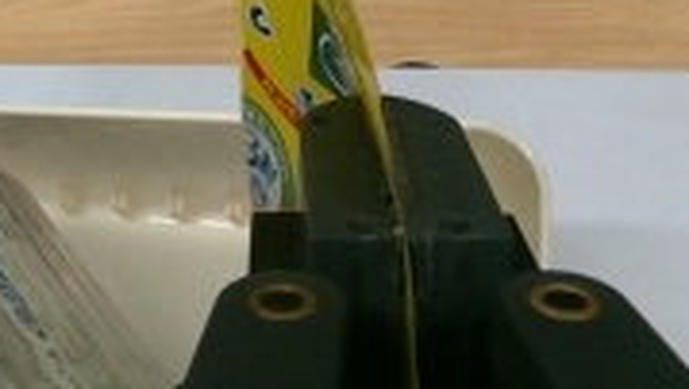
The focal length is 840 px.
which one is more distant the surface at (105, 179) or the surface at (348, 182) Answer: The surface at (105, 179)
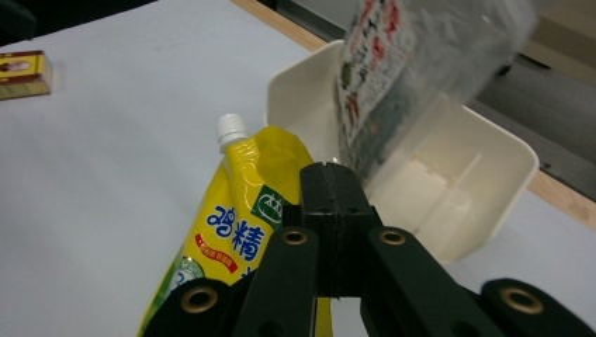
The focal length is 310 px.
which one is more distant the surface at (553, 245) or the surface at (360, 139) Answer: The surface at (553, 245)
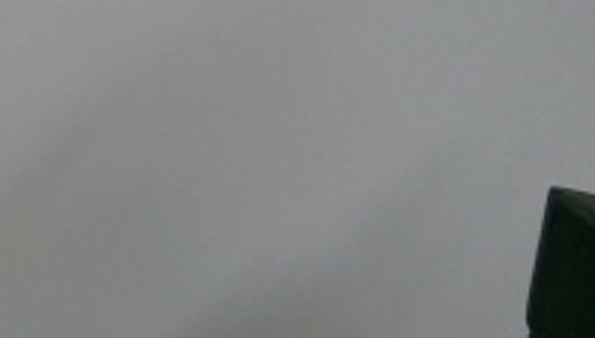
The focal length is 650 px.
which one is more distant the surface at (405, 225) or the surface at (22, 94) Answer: The surface at (22, 94)
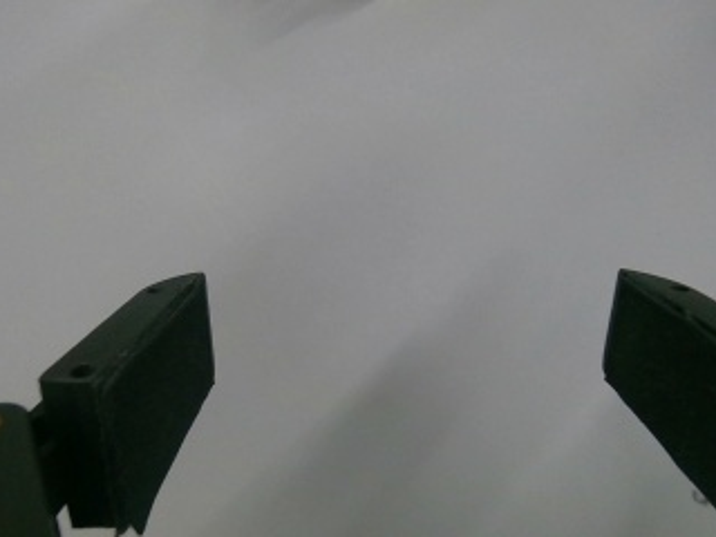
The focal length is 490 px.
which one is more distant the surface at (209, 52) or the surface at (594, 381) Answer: The surface at (209, 52)
